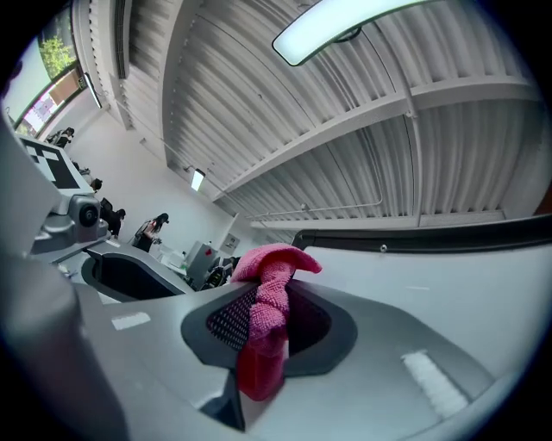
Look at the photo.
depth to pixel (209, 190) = 3346 millimetres
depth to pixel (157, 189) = 2736 millimetres
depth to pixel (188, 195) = 3229 millimetres
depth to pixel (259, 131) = 1324 millimetres
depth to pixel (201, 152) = 2112 millimetres
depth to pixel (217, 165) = 2287 millimetres
